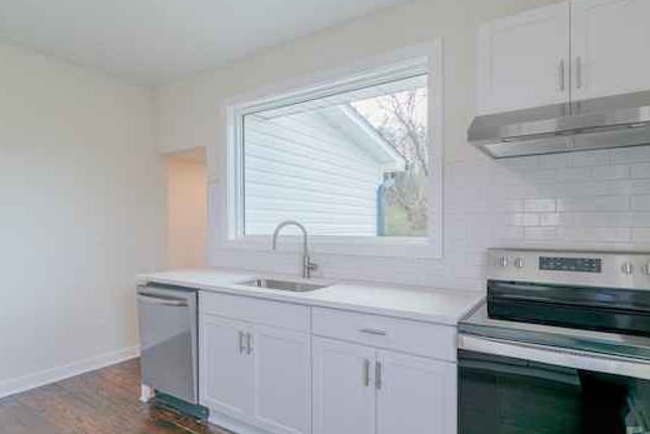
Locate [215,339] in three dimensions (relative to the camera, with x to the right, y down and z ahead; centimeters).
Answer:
(-66, 75, 235)

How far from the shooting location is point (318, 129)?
3156 millimetres

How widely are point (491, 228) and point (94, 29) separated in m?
2.89

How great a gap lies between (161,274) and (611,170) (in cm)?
285

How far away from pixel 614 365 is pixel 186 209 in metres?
4.08

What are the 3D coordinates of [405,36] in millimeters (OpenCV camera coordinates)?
(490, -1074, 2287)

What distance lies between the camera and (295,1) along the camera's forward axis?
233 cm

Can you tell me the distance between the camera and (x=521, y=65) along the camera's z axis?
1626 millimetres

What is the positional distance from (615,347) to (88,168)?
3.85 meters

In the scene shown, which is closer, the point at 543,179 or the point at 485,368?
the point at 485,368

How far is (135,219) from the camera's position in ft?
12.4

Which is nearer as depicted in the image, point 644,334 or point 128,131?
point 644,334

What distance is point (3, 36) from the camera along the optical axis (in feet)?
9.59

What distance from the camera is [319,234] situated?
2.89 meters

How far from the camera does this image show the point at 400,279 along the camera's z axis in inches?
89.4

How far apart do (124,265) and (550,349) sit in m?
3.60

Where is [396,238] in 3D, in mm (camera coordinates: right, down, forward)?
(472, 141, 2425)

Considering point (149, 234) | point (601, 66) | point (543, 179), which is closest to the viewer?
point (601, 66)

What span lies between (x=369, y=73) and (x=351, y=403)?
6.36 feet

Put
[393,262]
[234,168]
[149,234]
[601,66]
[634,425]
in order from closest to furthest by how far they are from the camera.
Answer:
[634,425] < [601,66] < [393,262] < [234,168] < [149,234]

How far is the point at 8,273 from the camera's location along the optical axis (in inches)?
118

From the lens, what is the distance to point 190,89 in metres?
3.60

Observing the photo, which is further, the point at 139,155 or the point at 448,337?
the point at 139,155
